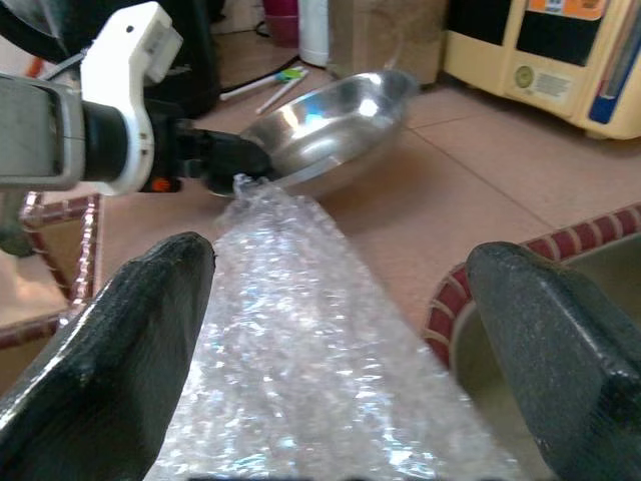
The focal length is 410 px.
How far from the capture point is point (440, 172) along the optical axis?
32.2 cm

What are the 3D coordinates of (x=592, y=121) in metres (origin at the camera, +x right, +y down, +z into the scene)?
(0.218, -0.090, 0.317)

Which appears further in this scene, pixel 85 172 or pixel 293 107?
pixel 293 107

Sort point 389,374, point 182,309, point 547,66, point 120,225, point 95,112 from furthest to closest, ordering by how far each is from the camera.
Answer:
point 547,66 → point 120,225 → point 95,112 → point 389,374 → point 182,309

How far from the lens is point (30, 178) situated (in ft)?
0.64

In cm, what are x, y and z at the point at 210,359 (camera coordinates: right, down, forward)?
(-4.4, 5.0, 16.0)

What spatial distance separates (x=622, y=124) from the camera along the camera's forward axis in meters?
0.30

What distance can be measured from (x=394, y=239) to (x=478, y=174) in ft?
0.36

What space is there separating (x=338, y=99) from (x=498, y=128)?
16.1 centimetres

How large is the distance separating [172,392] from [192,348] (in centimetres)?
1.4

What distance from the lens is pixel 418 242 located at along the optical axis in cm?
25.7

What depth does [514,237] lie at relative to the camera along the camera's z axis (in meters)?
0.26

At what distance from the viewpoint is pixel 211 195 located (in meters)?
0.31

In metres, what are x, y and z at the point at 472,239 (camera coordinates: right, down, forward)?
(0.098, 0.004, 0.256)

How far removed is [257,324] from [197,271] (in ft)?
0.27

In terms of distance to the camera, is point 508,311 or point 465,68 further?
point 465,68

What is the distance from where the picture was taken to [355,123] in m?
0.32

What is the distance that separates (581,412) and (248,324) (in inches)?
5.06

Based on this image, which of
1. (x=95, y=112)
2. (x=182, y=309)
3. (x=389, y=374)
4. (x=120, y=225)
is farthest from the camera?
(x=120, y=225)

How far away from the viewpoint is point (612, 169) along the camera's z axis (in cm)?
31.2

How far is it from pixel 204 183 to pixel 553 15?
30.6 cm

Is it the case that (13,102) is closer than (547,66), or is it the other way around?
(13,102)

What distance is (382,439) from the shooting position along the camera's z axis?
125 millimetres
